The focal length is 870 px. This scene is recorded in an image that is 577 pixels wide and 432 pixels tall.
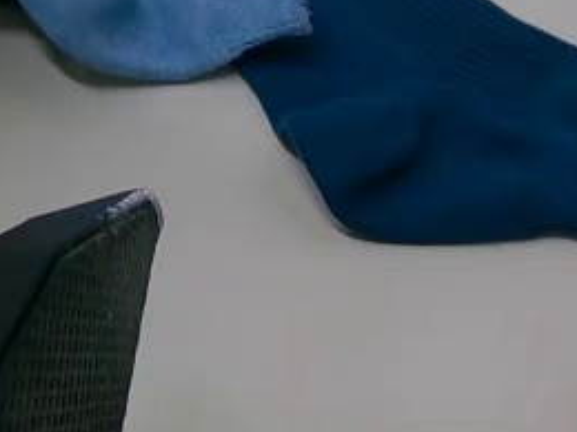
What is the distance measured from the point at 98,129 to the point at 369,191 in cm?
6.6

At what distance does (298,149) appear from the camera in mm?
198

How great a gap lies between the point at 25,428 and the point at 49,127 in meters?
0.148

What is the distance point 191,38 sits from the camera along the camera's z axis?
0.753ft

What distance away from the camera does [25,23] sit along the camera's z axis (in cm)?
23.2

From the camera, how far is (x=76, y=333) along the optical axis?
0.261 ft

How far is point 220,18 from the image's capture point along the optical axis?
0.232 meters

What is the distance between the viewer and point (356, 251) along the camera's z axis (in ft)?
0.626

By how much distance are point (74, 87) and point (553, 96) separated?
0.123m

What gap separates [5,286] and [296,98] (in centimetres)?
15.4

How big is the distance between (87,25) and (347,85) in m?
0.067

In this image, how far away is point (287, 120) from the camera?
0.201 metres

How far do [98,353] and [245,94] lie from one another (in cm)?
14.4

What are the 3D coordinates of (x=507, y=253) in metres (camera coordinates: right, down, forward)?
(0.049, 0.009, 0.193)

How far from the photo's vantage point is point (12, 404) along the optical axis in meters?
0.068

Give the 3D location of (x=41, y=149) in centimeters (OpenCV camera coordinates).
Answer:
(-5.6, -1.5, 20.3)

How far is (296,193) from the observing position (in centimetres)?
20.1

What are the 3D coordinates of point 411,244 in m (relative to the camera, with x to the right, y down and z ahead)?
(0.027, 0.006, 0.193)
